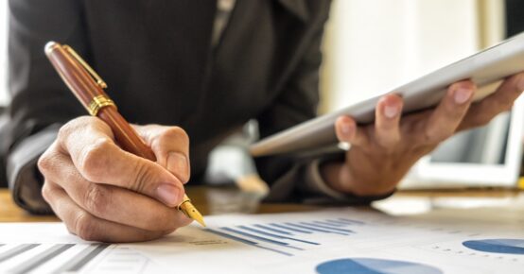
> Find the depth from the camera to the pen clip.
about 16.6 inches
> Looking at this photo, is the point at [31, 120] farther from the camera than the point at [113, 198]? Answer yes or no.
yes
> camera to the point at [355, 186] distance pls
about 22.5 inches
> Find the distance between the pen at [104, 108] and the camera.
about 15.4 inches
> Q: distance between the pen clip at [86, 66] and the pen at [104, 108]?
about 1.7 inches
